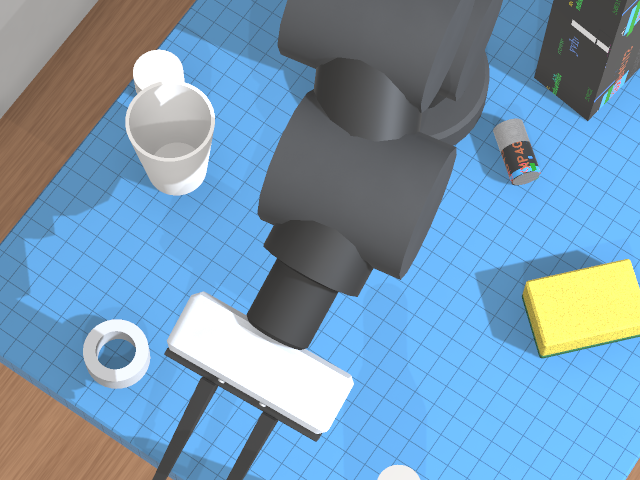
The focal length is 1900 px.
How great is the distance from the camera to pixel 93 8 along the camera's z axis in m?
2.341

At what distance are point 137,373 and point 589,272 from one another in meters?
0.369

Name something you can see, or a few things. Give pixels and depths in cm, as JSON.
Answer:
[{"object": "cup", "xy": [172, 134], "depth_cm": 157.8}, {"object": "battery", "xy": [517, 152], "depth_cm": 156.6}]

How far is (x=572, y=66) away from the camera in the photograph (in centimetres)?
155.3

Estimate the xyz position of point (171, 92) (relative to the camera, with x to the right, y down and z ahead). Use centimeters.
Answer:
(-11.9, -11.8, 152.3)

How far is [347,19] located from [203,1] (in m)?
0.384

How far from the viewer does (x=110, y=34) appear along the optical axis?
2.328 metres

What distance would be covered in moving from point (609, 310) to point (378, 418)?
0.202 meters

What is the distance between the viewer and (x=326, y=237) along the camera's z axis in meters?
1.307

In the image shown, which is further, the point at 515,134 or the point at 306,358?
the point at 515,134

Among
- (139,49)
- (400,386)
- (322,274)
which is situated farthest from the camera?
(139,49)

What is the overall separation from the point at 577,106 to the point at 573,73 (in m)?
0.046

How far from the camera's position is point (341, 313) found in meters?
1.539

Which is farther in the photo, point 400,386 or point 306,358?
point 400,386

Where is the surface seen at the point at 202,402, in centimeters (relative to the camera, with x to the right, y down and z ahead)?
(-8.4, 11.6, 135.4)

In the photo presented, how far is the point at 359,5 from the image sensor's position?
128.3 cm

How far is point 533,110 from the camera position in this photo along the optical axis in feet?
5.278

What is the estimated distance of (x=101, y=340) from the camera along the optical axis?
151.4cm
